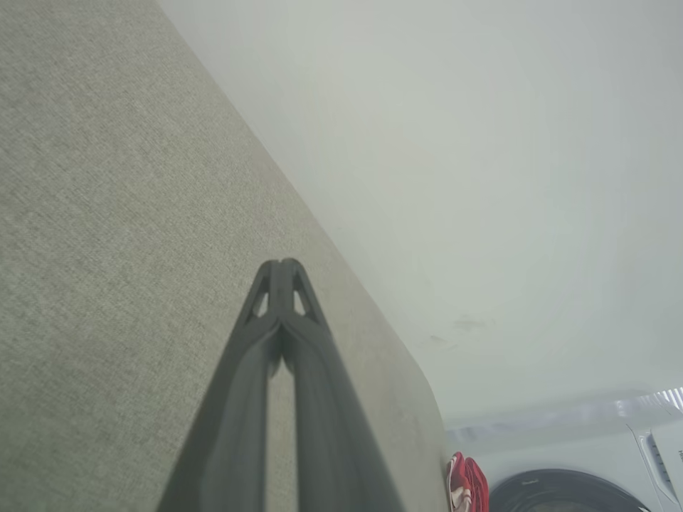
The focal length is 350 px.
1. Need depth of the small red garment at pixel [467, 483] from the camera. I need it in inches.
Seen from the camera, the small red garment at pixel [467, 483] lies at a depth of 22.1 inches.
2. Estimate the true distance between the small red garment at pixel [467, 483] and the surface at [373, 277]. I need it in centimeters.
The small red garment at pixel [467, 483] and the surface at [373, 277] are 42.4 centimeters apart.
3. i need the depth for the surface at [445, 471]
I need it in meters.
Looking through the camera, the surface at [445, 471] is about 0.564 meters away.
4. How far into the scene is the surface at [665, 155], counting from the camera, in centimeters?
The distance from the camera to the surface at [665, 155] is 64.1 centimeters.
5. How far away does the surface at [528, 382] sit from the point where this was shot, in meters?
The surface at [528, 382] appears at a camera distance of 1.101 meters.
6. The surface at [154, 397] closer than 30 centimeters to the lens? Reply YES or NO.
YES
